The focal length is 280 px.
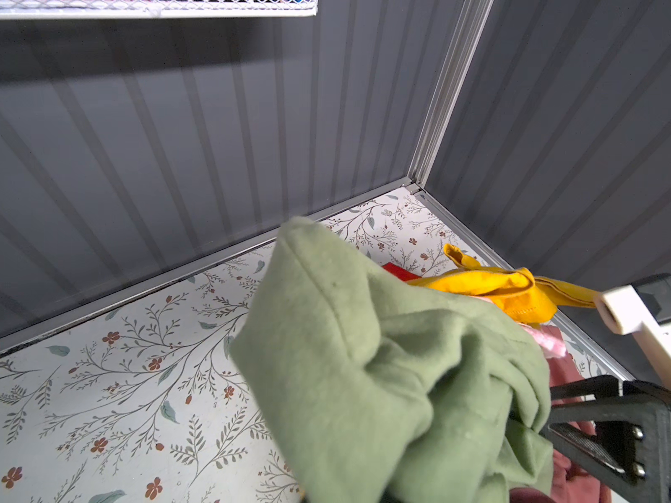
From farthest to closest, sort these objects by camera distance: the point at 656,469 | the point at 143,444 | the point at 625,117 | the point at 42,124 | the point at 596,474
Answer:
the point at 625,117 → the point at 143,444 → the point at 42,124 → the point at 596,474 → the point at 656,469

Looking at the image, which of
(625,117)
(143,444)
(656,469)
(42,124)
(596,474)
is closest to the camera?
(656,469)

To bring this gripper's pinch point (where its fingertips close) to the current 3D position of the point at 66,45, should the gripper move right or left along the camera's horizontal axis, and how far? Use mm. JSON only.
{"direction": "left", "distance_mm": 249}

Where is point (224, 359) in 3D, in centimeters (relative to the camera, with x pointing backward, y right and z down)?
(-40.3, -15.3, 14.1)

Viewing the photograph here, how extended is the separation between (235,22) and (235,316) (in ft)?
1.169

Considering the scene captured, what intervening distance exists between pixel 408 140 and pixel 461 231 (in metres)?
0.233

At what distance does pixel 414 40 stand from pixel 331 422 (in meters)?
0.570

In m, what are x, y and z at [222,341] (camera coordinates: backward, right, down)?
(-0.418, -0.160, 0.121)

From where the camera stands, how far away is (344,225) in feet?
1.898

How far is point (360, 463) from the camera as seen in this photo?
6.3cm

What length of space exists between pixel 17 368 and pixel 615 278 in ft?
2.888

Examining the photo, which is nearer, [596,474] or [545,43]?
[596,474]

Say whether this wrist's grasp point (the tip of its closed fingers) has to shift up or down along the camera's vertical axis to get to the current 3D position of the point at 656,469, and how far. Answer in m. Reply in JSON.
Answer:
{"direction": "down", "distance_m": 0.074}

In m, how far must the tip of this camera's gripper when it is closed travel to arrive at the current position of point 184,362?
0.378

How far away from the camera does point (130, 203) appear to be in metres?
0.395

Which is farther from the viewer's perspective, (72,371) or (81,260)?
(81,260)

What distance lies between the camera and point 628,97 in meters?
0.364

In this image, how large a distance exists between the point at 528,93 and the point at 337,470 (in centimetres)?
60.4

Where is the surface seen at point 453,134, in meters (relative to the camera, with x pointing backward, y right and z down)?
(-0.617, 0.267, -0.244)

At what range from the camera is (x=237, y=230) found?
0.534 meters

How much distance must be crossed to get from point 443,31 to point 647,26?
0.276 meters

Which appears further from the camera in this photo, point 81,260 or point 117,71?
point 81,260

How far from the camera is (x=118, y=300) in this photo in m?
0.451

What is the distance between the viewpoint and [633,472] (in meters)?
0.171

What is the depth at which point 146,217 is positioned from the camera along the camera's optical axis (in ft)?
1.383

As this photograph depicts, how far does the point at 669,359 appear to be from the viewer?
0.182 metres

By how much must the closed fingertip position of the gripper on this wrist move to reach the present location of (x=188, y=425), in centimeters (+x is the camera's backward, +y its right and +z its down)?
(-26.0, -18.2, 14.6)
